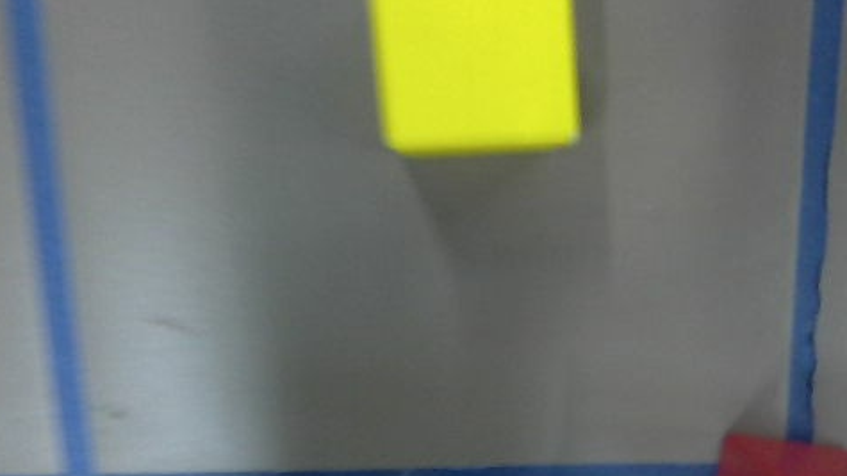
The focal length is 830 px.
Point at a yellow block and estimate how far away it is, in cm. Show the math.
Pixel: (473, 15)
Opposite edges: (375, 50), (573, 40)
Size in pixels = √((573 − 375)² + (50 − 40)²) = 198 px
Actual size ≈ 5.5 cm
Distance = focal length × actual size ÷ size in pixels = 830 × 5.5 ÷ 198 = 23.1 cm
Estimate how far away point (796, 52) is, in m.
0.286
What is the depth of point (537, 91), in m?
0.233
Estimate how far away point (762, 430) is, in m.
0.317
